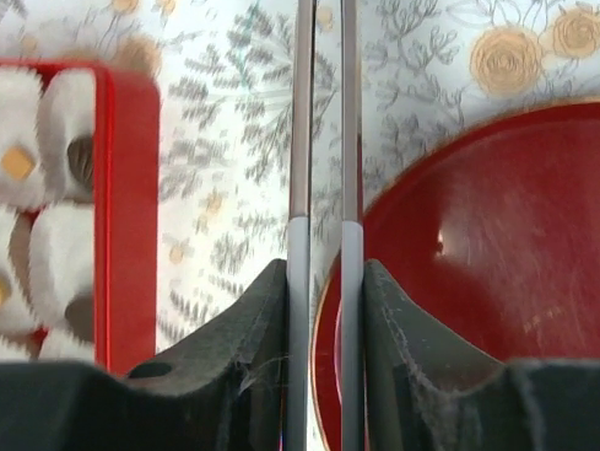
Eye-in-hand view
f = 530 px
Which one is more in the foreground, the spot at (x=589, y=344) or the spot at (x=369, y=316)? The spot at (x=369, y=316).
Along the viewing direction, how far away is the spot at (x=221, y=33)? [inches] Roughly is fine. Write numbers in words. Thirteen inches.
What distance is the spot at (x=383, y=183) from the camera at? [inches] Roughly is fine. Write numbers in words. Twelve inches.
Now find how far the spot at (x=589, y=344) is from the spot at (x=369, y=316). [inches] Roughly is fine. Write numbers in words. Ten inches.
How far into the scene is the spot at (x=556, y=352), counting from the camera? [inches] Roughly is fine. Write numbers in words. Twelve inches.
